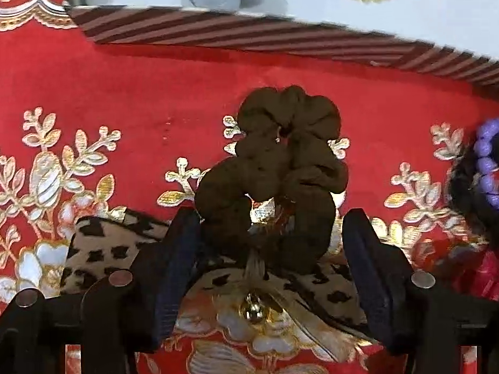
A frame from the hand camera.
At its longest, the brown scrunchie at (284, 156) measures roughly 2.6 inches.
In this image, the depth of the brown scrunchie at (284, 156) is roughly 5.0 inches.
In reality, the brown scrunchie at (284, 156) is 1.7 inches wide.
